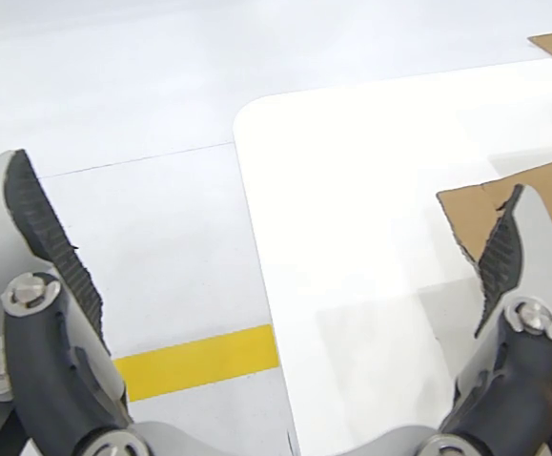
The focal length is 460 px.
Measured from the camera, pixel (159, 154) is one hundred thirty-nine centimetres away.
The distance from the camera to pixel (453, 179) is forty-one centimetres.
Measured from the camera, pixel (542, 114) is forty-seven centimetres away.
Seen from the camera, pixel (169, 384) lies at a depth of one hundred centimetres.
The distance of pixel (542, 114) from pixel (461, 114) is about nine centimetres.
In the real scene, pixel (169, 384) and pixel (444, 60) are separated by one hundred forty-two centimetres, point to point.
